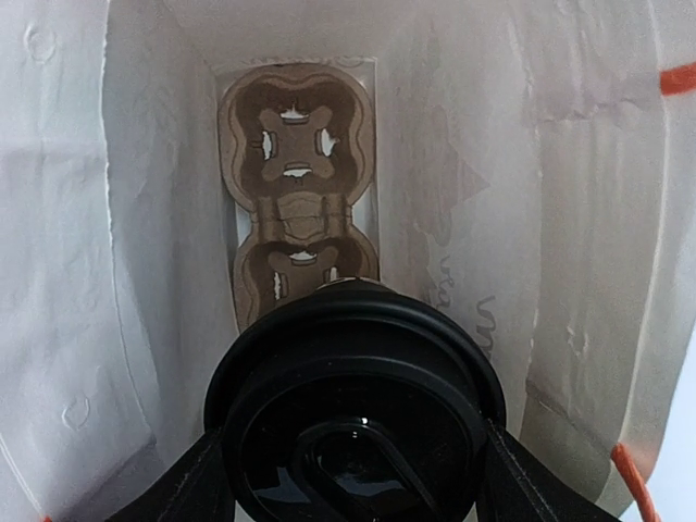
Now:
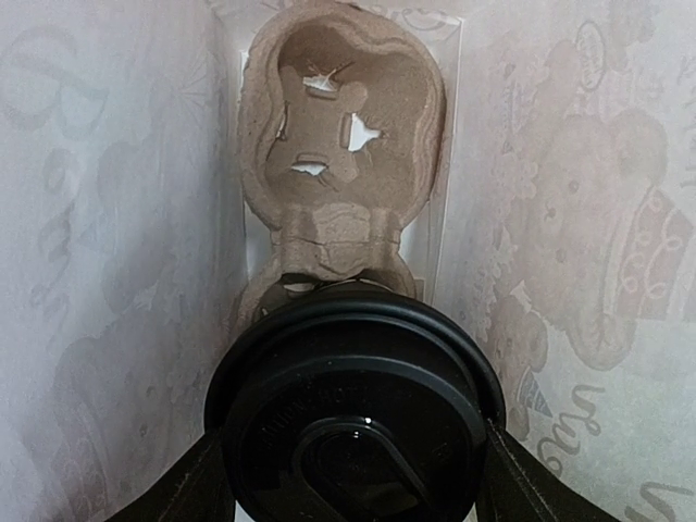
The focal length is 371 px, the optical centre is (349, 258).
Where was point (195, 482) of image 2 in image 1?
on the gripper
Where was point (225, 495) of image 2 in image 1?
on the gripper
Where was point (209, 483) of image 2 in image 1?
on the gripper
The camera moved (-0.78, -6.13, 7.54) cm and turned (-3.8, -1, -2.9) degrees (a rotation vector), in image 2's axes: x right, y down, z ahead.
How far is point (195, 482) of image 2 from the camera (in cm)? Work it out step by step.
Match in image 1: it moves with the camera, so can't triangulate
Depth by eye ≈ 6.8 cm
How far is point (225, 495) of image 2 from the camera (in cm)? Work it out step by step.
Match in image 1: it moves with the camera, so can't triangulate
Depth by eye ≈ 8.6 cm
